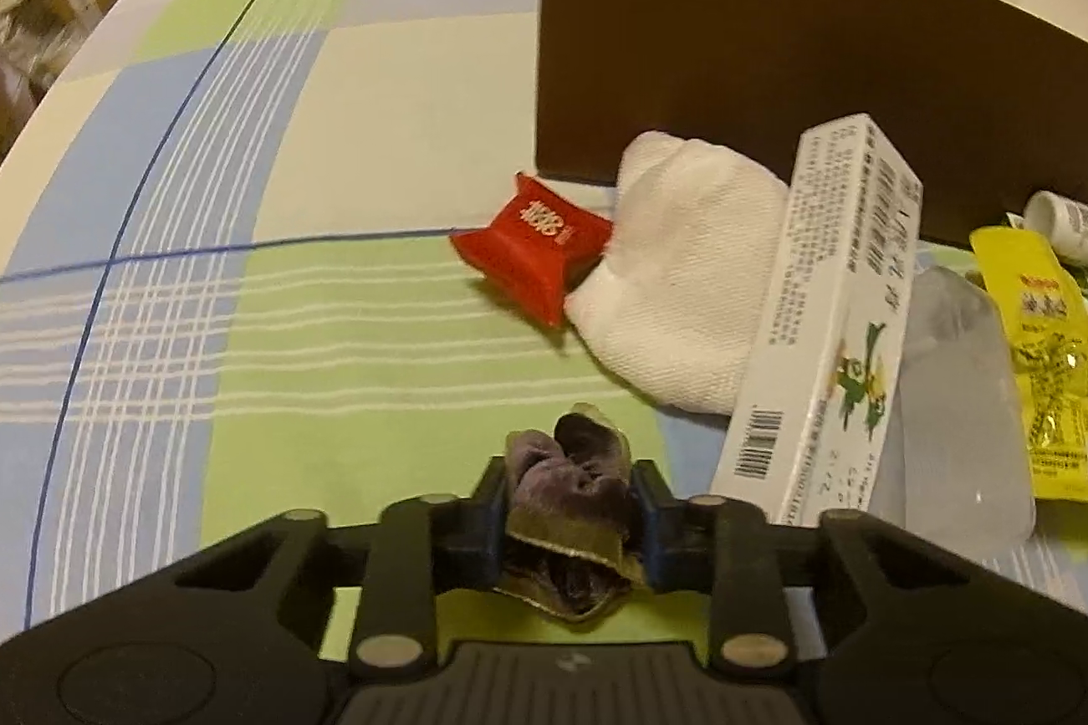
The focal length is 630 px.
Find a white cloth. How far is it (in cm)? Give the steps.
Pixel: (687, 283)
Edge pixels: (638, 391), (715, 145)
Span in pixels = sqrt((715 - 638)^2 + (391 - 145)^2) = 258 px
Physical span ≈ 7.9 cm
Distance from the camera = focal length * physical span / span in pixels = 630 * 7.9 / 258 = 19.3 cm
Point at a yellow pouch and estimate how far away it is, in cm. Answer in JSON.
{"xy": [1049, 365], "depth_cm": 15.7}
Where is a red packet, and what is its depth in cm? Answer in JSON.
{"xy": [536, 245], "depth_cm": 20.0}
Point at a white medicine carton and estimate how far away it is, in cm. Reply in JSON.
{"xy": [828, 324], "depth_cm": 14.7}
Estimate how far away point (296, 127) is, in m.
0.264
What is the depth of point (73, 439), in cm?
16.7
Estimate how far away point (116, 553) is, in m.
0.148
